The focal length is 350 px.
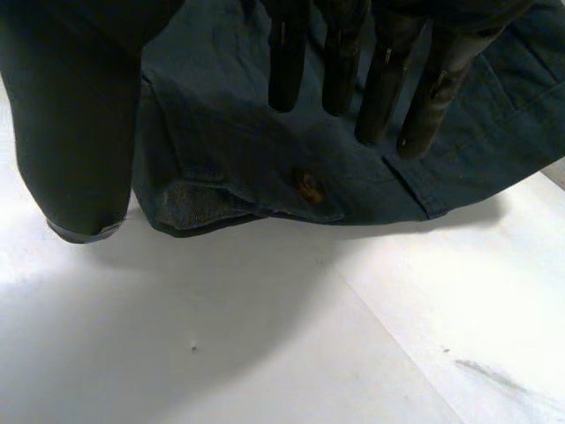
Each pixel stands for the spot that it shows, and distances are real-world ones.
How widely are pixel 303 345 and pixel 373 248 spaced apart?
0.077 meters

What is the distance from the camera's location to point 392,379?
0.134 m

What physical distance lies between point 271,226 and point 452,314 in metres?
0.104

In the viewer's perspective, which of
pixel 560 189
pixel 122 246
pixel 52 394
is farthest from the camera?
pixel 560 189

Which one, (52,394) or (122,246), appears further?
(122,246)

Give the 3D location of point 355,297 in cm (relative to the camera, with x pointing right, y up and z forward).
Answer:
(3.4, -3.9, 15.4)

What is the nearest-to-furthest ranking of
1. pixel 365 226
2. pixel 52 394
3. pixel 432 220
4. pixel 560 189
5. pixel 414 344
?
pixel 52 394 < pixel 414 344 < pixel 365 226 < pixel 432 220 < pixel 560 189

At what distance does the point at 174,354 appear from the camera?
10.5 centimetres

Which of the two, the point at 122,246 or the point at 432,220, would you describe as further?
the point at 432,220

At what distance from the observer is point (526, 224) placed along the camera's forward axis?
1.054 feet

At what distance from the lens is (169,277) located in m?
0.121

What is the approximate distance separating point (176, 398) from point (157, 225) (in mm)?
59

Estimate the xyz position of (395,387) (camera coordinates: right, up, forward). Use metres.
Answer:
(0.044, -0.068, 0.132)

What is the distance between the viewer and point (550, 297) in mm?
240

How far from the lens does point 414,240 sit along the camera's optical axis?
0.687 feet

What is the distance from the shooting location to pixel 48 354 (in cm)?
9.4

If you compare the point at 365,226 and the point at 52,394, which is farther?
the point at 365,226

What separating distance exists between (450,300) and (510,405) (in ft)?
0.167

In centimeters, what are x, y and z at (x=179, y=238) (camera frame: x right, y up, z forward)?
(-3.8, -1.1, 13.4)

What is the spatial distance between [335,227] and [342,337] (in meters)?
0.062

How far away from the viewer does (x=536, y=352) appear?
18.7 centimetres

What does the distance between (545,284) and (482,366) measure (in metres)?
0.133

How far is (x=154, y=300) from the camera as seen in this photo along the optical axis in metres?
0.114
